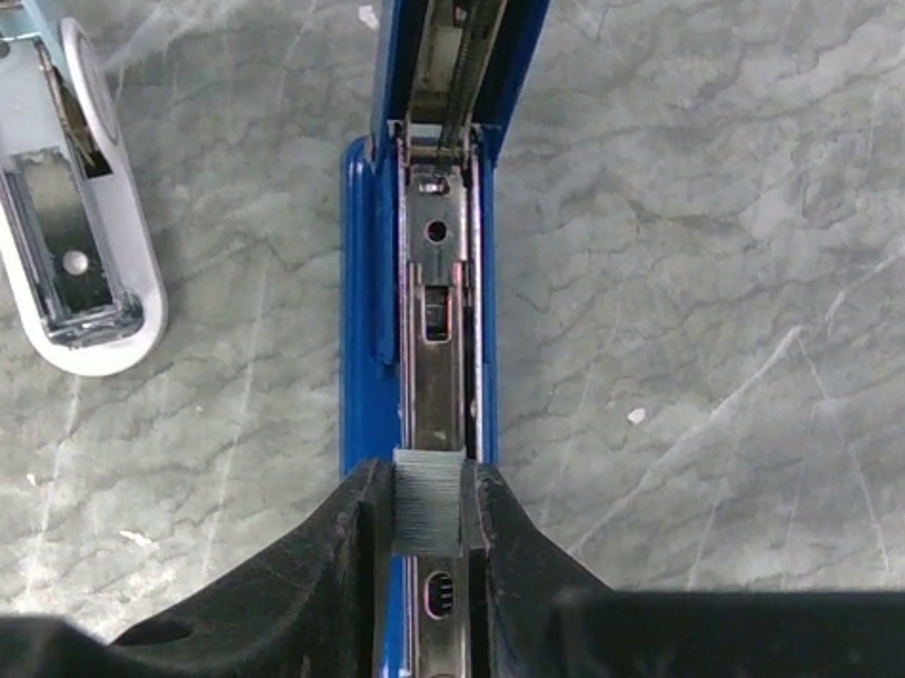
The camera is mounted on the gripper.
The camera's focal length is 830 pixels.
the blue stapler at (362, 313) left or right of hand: Left.
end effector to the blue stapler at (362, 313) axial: 0.042 m.
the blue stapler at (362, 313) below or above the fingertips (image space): Above.
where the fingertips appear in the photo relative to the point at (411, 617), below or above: Above.
